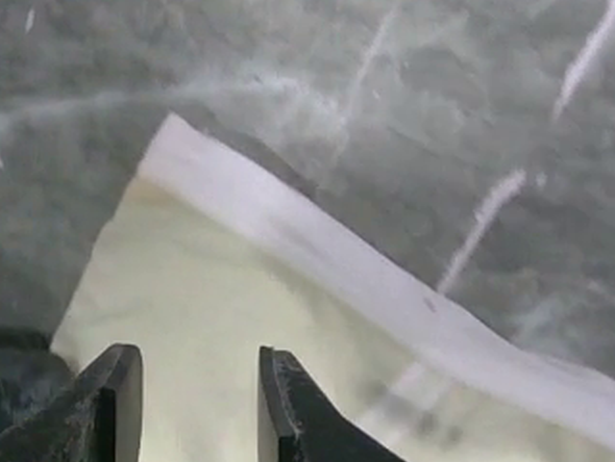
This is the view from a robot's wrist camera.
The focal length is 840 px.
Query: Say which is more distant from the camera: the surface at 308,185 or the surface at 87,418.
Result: The surface at 308,185
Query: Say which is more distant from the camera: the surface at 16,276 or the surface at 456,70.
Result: The surface at 16,276
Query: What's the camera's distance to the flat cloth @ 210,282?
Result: About 18.9 cm
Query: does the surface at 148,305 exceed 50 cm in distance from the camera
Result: No
